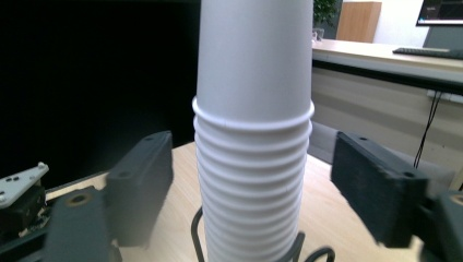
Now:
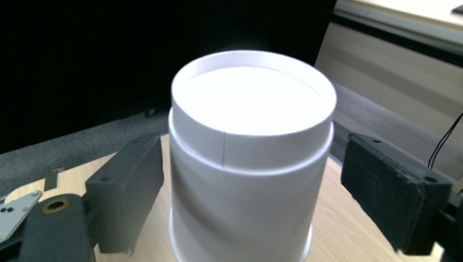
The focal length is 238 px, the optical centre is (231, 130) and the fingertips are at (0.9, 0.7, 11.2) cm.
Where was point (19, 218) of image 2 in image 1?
[25, 184]
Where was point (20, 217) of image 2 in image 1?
[26, 184]
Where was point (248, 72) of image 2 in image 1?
out of view
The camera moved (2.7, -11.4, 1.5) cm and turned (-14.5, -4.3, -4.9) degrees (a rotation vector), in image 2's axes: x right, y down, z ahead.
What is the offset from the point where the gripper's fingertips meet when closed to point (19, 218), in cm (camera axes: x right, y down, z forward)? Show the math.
Match in image 1: (25, 184)
Lens distortion: small
With the camera's turn undone = (25, 184) rotated by (14.5, 4.3, 4.9) degrees = (56, 106)
Disparity in y = 106 − 218 = -112 px
Pixels from centre = 106 − 130 = -24 px
Depth = (focal length × move down − pixels from centre × move ahead) / disparity = (238 × (-11.4) − (-24) × 1.5) / (-112) = (-2713.2 − (-36)) / (-112) = -2677.2 / (-112) = 23.9 cm
Right of the camera ≈ -21.5 cm
Down from the camera ≈ 8.9 cm
Offset = (right, down, depth) − fingertips = (-21.5, 8.9, 23.9) − (0.9, 0.7, 11.2) = (-22.4, 8.2, 12.7) cm
Between the fingers? no
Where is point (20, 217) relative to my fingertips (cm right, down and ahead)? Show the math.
Match in image 1: (26, 184)
Lens distortion: small
With the camera's turn undone = (26, 184) rotated by (14.5, 4.3, 4.9) degrees = (57, 106)
Disparity in y = 106 − 217 = -111 px
Pixels from centre = 106 − 130 = -24 px
Depth = (focal length × move down − pixels from centre × move ahead) / disparity = (238 × (-11.4) − (-24) × 1.5) / (-111) = (-2713.2 − (-36)) / (-111) = -2677.2 / (-111) = 24.1 cm
Right of the camera ≈ -21.5 cm
Down from the camera ≈ 8.9 cm
Offset = (right, down, depth) − fingertips = (-21.5, 8.9, 24.1) − (0.9, 0.7, 11.2) = (-22.4, 8.2, 12.9) cm
Between the fingers? no
